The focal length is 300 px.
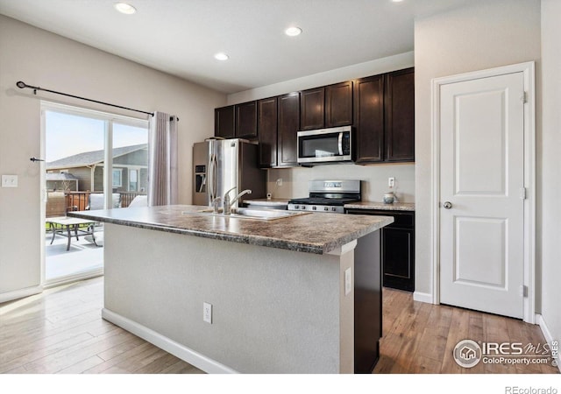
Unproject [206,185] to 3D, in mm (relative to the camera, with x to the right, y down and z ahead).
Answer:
(-1102, -176, 4457)

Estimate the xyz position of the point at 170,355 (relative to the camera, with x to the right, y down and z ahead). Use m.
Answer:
(-0.70, 1.01, 1.91)

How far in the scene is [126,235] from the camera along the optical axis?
2.23 meters

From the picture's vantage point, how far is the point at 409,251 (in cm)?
300

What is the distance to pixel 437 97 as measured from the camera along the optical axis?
2.72m

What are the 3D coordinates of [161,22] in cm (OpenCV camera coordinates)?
(-115, -170, 291)

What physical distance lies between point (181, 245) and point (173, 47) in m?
2.64

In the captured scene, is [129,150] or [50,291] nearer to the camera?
[50,291]

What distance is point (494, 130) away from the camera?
249 centimetres

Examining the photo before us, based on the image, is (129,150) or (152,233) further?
(129,150)

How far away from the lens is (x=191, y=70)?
4152mm

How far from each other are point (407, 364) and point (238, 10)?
10.1 feet

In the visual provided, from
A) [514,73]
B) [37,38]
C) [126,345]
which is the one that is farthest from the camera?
[37,38]

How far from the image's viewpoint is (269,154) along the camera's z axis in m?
4.44

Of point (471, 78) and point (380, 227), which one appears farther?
point (471, 78)

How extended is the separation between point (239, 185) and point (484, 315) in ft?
10.2

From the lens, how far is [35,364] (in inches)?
71.2

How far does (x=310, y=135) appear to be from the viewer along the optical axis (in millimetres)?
3938

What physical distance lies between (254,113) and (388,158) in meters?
2.17

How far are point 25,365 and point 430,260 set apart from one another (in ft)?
10.2

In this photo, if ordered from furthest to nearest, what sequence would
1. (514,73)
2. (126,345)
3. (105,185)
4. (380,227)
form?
(105,185) → (514,73) → (126,345) → (380,227)

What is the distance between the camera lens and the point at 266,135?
4.44 meters

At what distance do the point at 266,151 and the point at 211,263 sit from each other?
9.77ft
